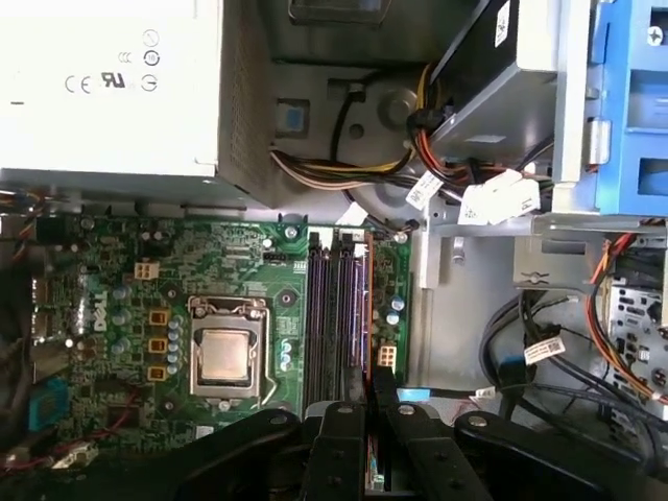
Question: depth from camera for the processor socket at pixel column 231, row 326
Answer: Somewhere near 26.6 cm.

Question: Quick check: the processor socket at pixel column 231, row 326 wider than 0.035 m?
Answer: Yes.

